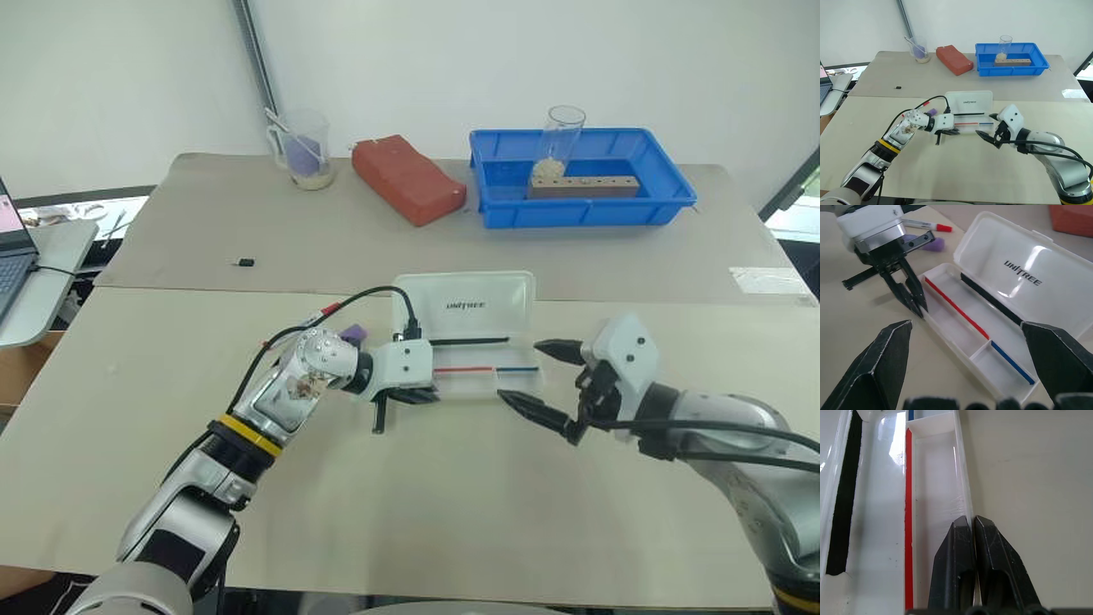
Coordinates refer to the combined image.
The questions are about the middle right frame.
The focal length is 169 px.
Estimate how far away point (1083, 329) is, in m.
0.17
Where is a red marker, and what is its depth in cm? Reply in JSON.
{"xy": [924, 224], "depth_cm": 34.9}
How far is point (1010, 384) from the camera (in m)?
0.17
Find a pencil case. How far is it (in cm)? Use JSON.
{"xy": [990, 311], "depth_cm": 22.8}
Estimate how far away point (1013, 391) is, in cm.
16.9
